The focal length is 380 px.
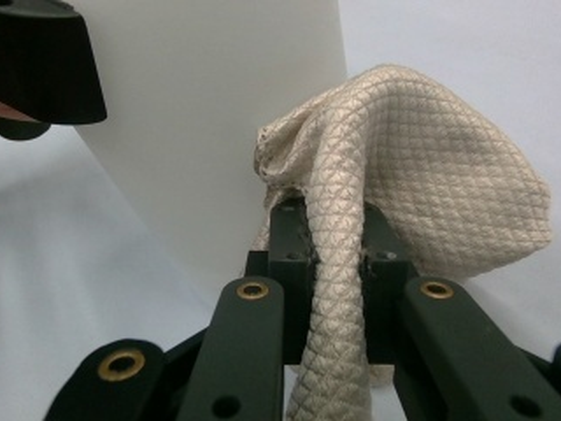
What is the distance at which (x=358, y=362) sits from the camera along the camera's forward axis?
0.236 ft

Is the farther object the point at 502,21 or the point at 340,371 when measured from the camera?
the point at 502,21

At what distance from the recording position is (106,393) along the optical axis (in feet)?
0.17

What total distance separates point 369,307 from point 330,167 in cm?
3.1

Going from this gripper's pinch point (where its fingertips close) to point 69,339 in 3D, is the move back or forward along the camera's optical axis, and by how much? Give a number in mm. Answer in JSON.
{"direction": "forward", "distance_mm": 58}

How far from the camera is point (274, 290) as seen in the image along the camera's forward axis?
0.07m

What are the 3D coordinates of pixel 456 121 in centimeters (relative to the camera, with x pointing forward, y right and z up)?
(8.9, 4.2, 2.1)

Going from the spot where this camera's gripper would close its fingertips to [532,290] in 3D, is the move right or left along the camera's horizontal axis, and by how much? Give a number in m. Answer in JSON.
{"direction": "right", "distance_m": 0.077}

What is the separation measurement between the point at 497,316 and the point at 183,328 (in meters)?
0.12

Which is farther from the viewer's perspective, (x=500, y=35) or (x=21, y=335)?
(x=500, y=35)

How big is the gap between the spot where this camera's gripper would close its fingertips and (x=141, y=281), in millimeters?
108

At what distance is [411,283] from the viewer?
7.1cm

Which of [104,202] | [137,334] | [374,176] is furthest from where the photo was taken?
[104,202]

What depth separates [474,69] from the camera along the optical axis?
0.23 metres

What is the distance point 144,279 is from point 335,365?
134 millimetres

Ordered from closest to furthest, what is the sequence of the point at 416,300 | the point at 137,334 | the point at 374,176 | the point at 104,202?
the point at 416,300
the point at 374,176
the point at 137,334
the point at 104,202

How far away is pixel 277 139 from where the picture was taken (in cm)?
10.0

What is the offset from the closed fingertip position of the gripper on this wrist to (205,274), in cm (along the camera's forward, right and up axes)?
(4.5, -4.3, -2.0)

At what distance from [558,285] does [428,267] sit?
59 millimetres

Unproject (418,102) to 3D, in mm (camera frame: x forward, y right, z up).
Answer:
(88, 32, 25)

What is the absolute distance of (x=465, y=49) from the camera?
0.24 m

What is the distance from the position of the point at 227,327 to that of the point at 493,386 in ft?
0.13

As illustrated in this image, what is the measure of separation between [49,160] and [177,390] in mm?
277

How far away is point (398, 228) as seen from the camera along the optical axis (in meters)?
0.10

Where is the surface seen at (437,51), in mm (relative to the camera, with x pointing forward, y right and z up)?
(252, 106, 107)

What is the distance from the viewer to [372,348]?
0.08 m

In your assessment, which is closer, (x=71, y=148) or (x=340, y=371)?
(x=340, y=371)
